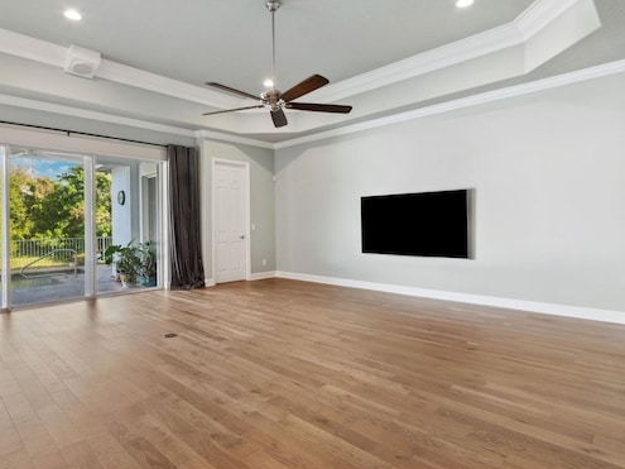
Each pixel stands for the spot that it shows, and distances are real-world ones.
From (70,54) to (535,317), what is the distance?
656cm

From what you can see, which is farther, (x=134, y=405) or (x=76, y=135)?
(x=76, y=135)

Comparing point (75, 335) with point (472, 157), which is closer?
point (75, 335)

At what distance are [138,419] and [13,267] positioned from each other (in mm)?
4132

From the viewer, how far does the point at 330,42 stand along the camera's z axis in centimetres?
449

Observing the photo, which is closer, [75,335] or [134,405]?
[134,405]

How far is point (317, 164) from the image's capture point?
23.9 feet

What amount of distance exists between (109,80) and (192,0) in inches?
89.2

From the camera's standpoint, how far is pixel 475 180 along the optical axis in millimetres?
5433

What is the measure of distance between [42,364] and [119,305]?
7.54 feet

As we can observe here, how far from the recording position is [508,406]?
251 cm

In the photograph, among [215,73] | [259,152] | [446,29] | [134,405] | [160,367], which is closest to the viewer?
[134,405]

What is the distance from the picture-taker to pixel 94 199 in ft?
18.4

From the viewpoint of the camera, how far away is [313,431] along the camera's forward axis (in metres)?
2.14

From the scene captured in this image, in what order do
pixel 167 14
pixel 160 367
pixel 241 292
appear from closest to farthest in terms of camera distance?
pixel 160 367 → pixel 167 14 → pixel 241 292

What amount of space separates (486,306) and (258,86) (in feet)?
15.3

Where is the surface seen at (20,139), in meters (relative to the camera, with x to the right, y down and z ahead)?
(-4.07, -1.32, 4.75)

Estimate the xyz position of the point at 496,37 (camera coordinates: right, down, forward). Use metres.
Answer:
(2.17, -2.35, 4.52)

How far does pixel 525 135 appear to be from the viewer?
16.4 feet

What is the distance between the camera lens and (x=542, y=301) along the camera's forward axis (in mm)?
4967

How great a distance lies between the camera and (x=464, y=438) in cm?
213

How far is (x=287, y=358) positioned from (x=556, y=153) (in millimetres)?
4147

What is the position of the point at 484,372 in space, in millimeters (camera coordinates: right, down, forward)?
(1337, 1082, 3056)
